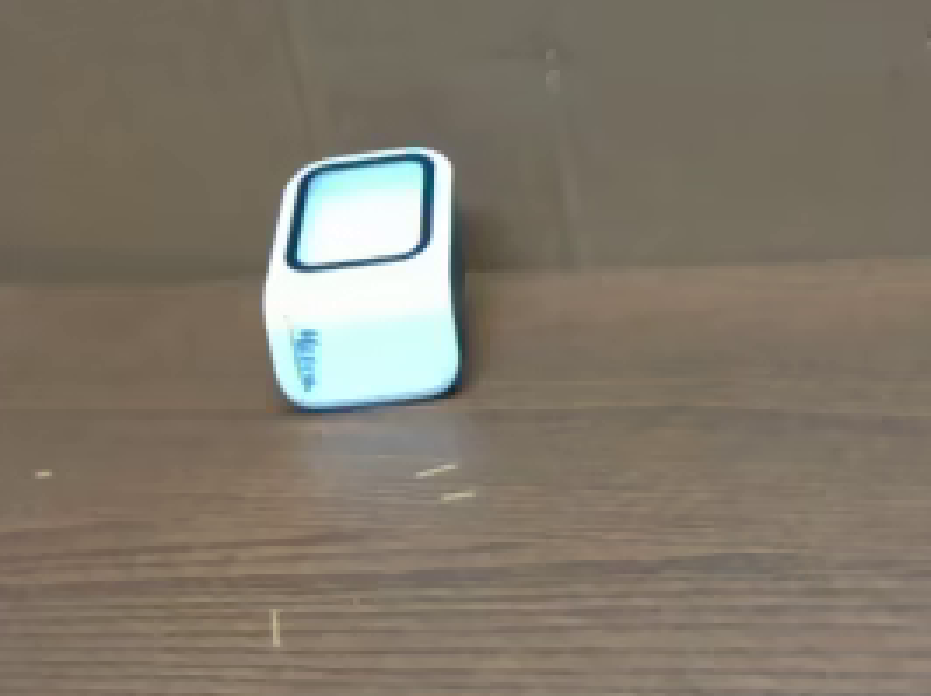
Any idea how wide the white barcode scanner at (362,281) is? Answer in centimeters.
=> 9.2 centimeters.
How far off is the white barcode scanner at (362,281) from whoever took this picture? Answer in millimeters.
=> 532 millimeters.
